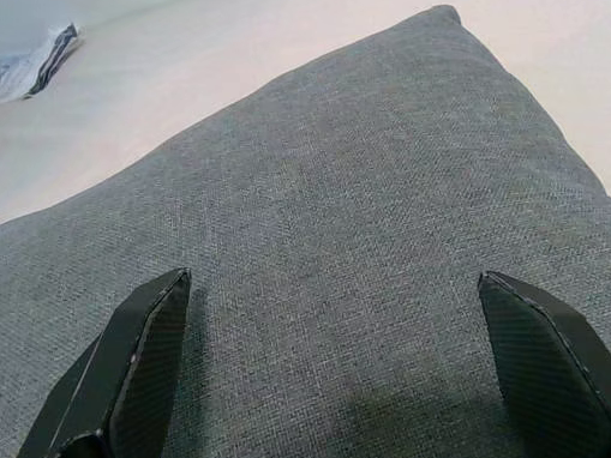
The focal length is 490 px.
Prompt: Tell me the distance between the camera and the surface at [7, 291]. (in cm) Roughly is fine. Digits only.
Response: 14

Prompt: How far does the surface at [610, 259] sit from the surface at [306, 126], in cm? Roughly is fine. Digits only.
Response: 10

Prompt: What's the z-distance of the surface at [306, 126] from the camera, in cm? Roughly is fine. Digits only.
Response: 16

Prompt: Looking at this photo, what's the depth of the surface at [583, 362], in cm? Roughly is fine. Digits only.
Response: 8

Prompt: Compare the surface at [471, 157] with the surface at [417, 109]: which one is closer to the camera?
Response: surface at [471, 157]

